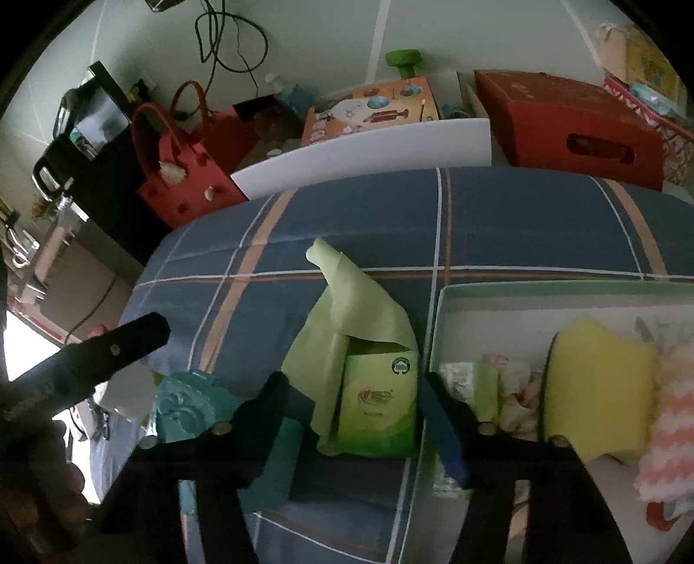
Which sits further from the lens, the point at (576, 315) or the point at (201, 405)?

The point at (576, 315)

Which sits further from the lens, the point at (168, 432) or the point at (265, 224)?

The point at (265, 224)

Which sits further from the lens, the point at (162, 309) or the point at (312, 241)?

The point at (162, 309)

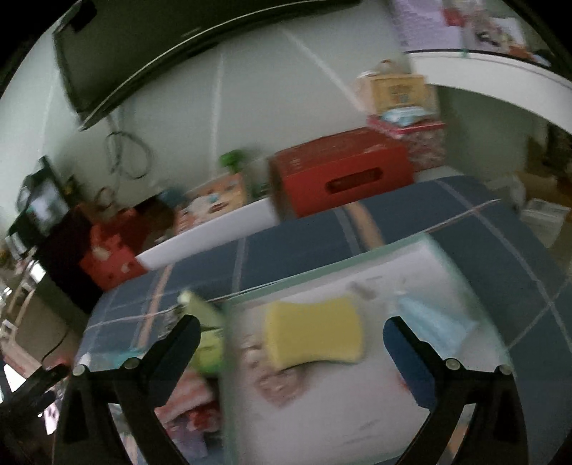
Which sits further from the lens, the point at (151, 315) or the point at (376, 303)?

The point at (151, 315)

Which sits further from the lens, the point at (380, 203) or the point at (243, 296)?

The point at (380, 203)

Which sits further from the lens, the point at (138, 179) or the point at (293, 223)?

The point at (138, 179)

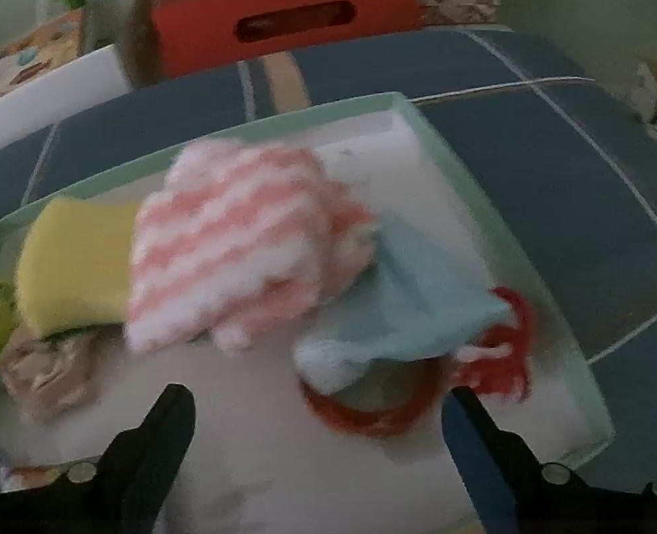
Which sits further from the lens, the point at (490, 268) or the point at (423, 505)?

The point at (490, 268)

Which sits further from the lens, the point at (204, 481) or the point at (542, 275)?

The point at (542, 275)

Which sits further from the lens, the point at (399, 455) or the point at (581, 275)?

The point at (581, 275)

